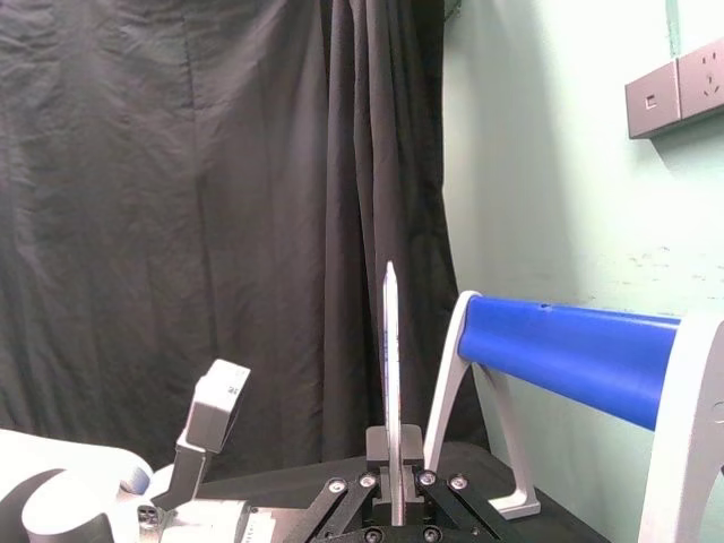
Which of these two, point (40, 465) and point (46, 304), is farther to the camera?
point (46, 304)

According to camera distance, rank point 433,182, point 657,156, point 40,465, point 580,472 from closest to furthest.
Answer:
1. point 40,465
2. point 657,156
3. point 580,472
4. point 433,182

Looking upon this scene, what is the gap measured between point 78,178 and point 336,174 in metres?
0.768

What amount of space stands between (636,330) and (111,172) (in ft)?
4.424

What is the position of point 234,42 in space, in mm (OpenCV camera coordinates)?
(-361, -649, 1213)

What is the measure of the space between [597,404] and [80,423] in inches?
54.78

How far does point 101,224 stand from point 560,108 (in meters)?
1.207

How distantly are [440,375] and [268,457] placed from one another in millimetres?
852

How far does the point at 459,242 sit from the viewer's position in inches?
53.05

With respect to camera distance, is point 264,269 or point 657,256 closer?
point 657,256

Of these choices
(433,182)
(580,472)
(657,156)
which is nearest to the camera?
(657,156)

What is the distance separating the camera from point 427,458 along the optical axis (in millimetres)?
487

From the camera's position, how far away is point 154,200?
1.231m

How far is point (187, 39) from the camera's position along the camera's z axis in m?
1.222

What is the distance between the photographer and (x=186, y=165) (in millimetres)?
1221

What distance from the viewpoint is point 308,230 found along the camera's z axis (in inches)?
46.39

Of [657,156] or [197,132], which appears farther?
[197,132]

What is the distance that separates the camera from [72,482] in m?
0.324

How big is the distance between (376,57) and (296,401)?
85.9cm

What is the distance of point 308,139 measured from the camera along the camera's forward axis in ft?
3.874

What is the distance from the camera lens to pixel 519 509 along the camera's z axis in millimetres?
532

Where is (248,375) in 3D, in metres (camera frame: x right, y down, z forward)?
(-0.075, 0.061, 0.283)

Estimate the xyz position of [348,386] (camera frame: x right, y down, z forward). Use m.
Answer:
(-0.041, 0.256, 1.060)
